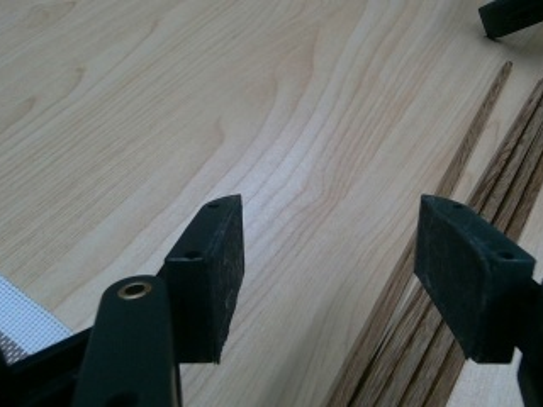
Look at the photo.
Can you see the chopsticks? Reply YES or NO.
=> YES.
Determine whether the spot at (336, 141) is positioned at a distance of less than 0.1 m from the camera. Reply YES or NO.
=> NO.
